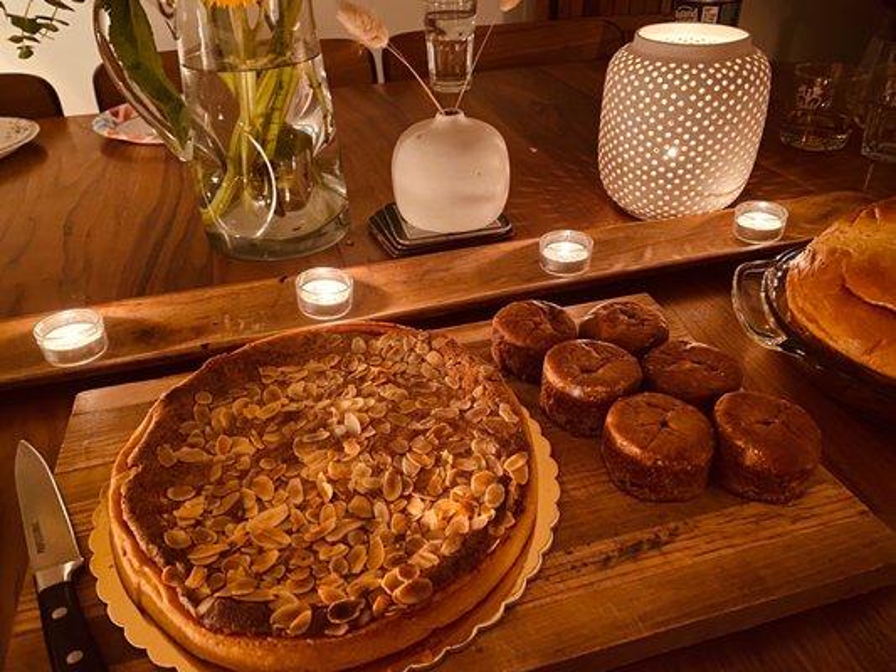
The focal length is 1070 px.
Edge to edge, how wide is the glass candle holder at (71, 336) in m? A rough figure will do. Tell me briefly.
Somewhere near 0.05 m.
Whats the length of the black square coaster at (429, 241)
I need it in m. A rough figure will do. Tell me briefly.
around 0.12 m
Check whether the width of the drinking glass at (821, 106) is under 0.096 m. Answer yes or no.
Yes.
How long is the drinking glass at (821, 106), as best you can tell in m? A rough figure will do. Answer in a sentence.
I'd put the drinking glass at (821, 106) at 0.10 m.
